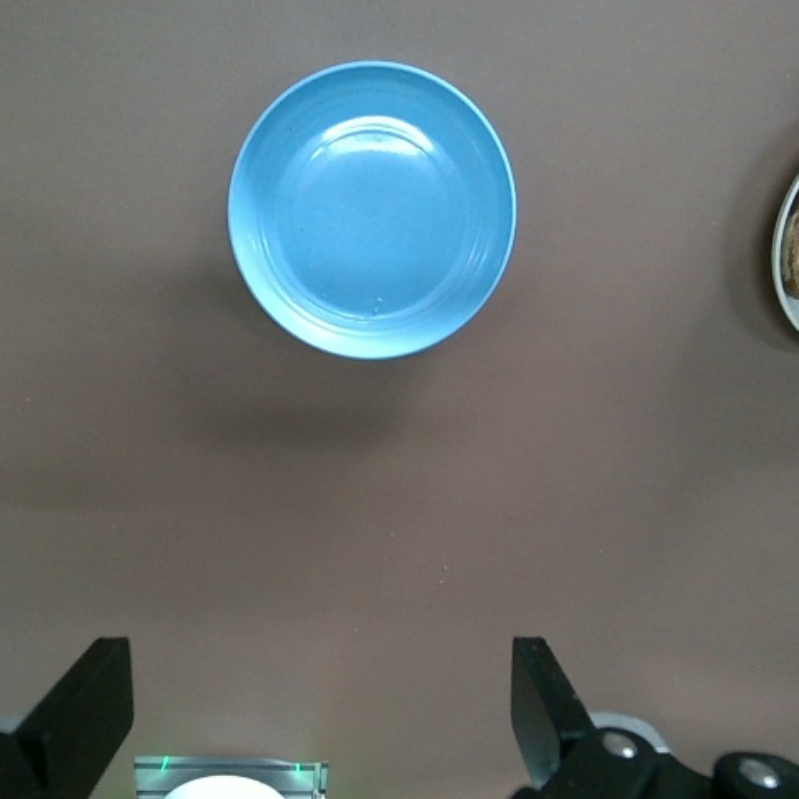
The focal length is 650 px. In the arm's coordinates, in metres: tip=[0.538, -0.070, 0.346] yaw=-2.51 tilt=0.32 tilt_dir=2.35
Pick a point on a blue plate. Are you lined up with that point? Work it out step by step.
Blue plate: pixel (372, 215)
Going straight down, the gripper lands at: (326, 309)
Error right in the image ~ 0.035 m
Error up in the image ~ 0.066 m
Image right, in the arm's axes = (cos(yaw), sin(yaw)) = (cos(-2.51), sin(-2.51)) = (-0.807, -0.590)
Image up, in the arm's axes = (-sin(yaw), cos(yaw)) = (0.590, -0.807)
Move = error right * image right + error up * image up = 0.035 * (-0.807, -0.590) + 0.066 * (0.590, -0.807) = (0.011, -0.074) m
Target = tip + move = (0.538, -0.070) + (0.011, -0.074) = (0.549, -0.144) m
Length of the move = sqrt(0.011**2 + (-0.074)**2) = 0.075 m
Lined up (within 0.02 m)? 0.075 >= 0.02, so no
